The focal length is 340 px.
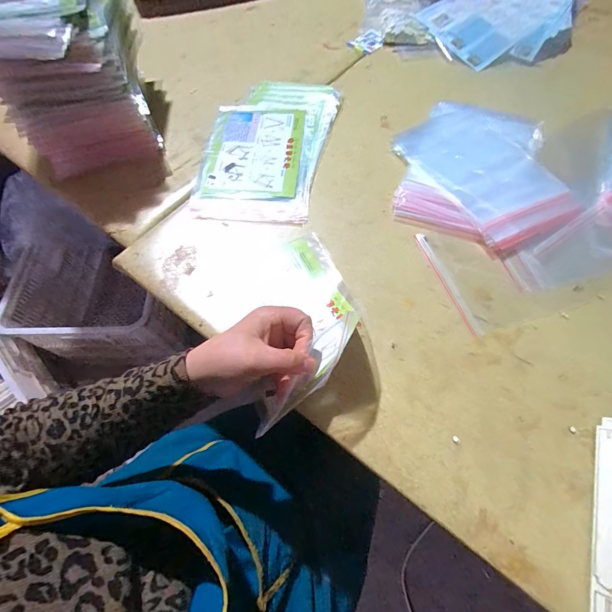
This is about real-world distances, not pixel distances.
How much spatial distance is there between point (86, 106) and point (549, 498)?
2.368 ft

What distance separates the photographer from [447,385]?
370 millimetres

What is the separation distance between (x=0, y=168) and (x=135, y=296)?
1.665ft

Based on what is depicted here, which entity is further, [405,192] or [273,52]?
[273,52]

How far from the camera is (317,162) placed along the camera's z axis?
1.752ft

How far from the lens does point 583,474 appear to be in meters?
0.327

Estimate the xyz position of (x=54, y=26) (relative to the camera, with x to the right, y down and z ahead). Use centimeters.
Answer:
(-30.5, -33.8, 40.6)

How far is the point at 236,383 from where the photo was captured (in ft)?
1.063

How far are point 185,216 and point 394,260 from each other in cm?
30.2

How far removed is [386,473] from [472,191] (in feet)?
1.284

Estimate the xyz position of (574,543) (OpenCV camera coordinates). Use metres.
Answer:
(0.241, 0.213, 0.301)

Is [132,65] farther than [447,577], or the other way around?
[447,577]

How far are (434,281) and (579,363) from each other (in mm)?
180

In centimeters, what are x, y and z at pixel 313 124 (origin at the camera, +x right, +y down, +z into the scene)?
(1.2, -31.2, 57.8)

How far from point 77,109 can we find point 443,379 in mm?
594

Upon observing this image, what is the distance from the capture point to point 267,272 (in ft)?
1.465

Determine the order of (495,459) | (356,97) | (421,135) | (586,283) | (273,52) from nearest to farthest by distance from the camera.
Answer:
(495,459) < (586,283) < (421,135) < (356,97) < (273,52)

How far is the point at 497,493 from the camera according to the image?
1.059 ft

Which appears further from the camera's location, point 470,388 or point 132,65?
point 132,65

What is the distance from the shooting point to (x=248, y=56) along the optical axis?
0.742 meters

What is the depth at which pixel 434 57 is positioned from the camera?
664mm

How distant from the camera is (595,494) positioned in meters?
0.318

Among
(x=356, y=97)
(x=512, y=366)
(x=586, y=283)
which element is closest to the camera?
(x=512, y=366)
